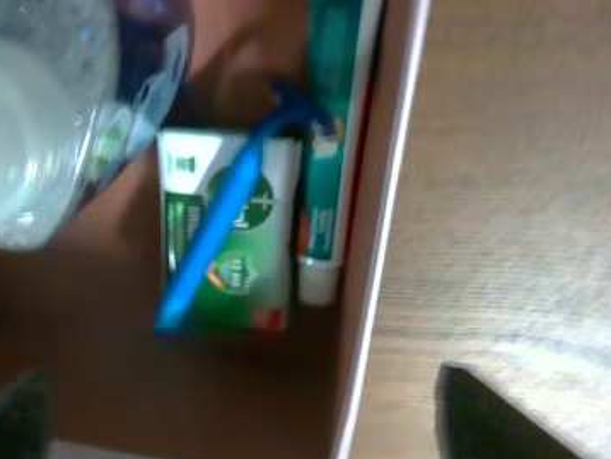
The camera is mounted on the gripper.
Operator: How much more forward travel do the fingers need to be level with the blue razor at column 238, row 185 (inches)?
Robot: about 4.9 inches
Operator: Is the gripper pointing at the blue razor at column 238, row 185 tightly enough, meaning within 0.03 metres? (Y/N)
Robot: Y
